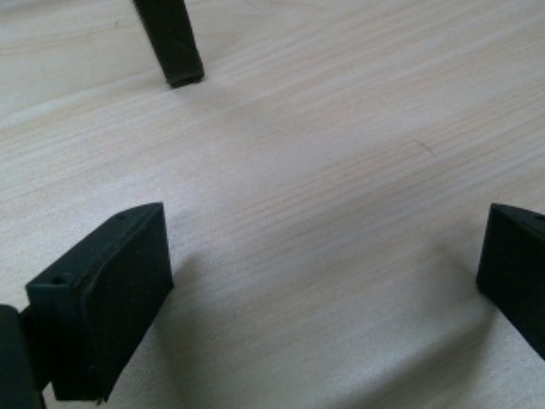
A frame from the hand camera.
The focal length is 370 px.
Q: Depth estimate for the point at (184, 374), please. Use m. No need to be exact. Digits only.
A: 0.11
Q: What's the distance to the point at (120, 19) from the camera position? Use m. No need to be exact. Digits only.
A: 0.19
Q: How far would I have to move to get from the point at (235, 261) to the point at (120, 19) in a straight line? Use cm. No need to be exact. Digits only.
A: 14
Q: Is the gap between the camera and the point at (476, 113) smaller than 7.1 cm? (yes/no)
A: no
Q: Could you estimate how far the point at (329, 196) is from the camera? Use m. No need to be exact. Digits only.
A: 0.13
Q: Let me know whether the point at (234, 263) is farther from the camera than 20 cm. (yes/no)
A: no
